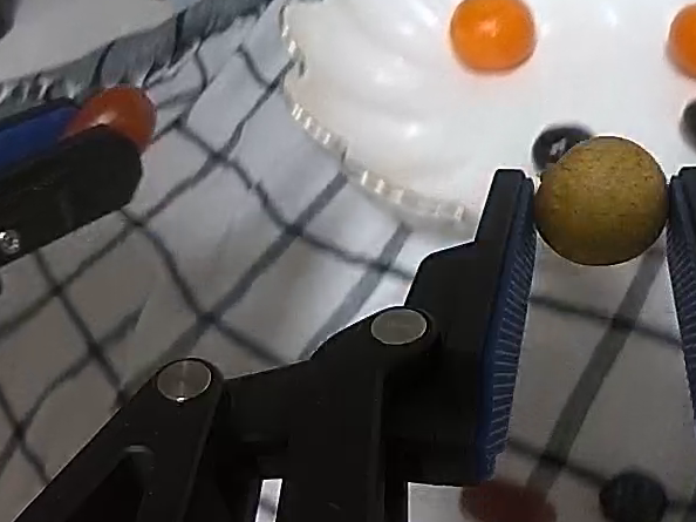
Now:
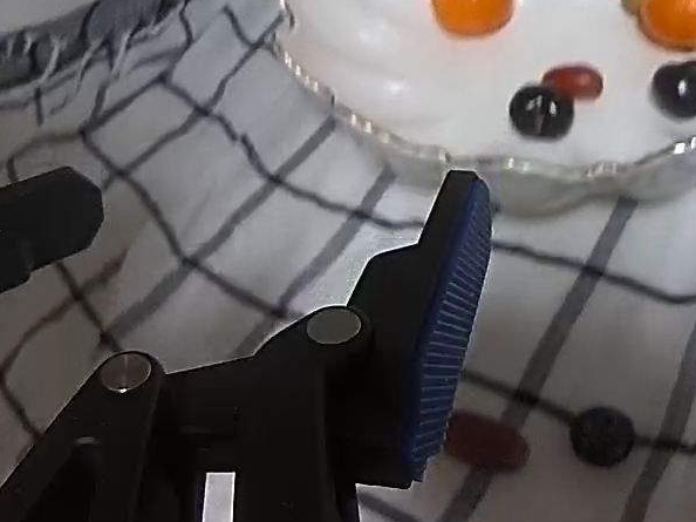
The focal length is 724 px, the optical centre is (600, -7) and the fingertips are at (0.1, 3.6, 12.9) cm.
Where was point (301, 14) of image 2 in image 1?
[312, 58]
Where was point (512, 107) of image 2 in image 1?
[536, 149]
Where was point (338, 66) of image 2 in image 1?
[353, 109]
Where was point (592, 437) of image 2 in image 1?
[623, 501]
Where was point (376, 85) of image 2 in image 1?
[394, 127]
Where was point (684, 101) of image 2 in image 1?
out of view
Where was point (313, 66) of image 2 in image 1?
[326, 113]
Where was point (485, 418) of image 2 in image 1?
[512, 483]
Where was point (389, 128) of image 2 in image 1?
[404, 183]
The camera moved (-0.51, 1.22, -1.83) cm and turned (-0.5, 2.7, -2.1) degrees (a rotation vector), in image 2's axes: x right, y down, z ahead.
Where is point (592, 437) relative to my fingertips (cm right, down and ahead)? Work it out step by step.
Same point in image 1: (623, 501)
Lens distortion: too large to triangulate
Depth: about 20.6 cm
Right of the camera: about -0.3 cm
Down from the camera: about 14.6 cm
Offset = (right, down, depth) - fingertips = (-0.3, 14.6, 20.6) - (0.1, 3.6, 12.9) = (-0.4, 11.0, 7.7) cm
Would the fingertips close on that exact spot? no
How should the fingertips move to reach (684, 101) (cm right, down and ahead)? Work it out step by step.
Same point in image 1: out of view, so can't triangulate
Depth: about 32.6 cm
Right of the camera = (x - centre x) * depth / focal length = (684 - 600) * 32.6 / 724 = 3.8 cm
Down from the camera = (y - centre y) * depth / focal length = (101 - (-7)) * 32.6 / 724 = 4.9 cm
Offset = (right, down, depth) - fingertips = (3.8, 4.9, 32.6) - (0.1, 3.6, 12.9) = (3.7, 1.3, 19.7) cm
Would the fingertips close on that exact spot? no
